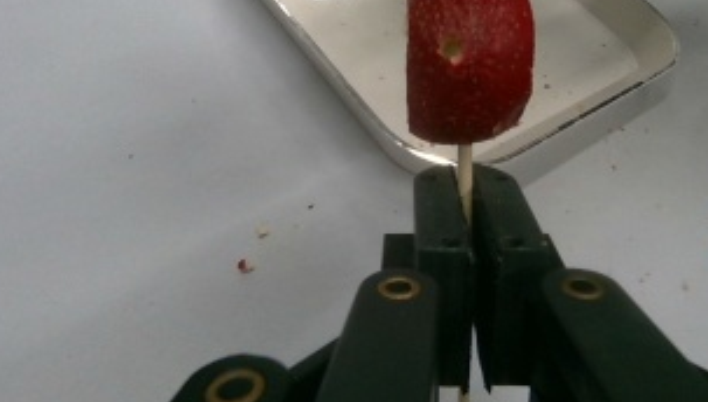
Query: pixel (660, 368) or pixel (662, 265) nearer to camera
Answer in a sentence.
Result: In the comparison between pixel (660, 368) and pixel (662, 265), the closer to the camera is pixel (660, 368).
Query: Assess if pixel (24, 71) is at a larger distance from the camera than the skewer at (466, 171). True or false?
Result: True.
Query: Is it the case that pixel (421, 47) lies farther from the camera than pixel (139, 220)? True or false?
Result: False.
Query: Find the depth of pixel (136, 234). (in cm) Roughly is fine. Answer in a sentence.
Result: The camera is separated from pixel (136, 234) by 14 cm.
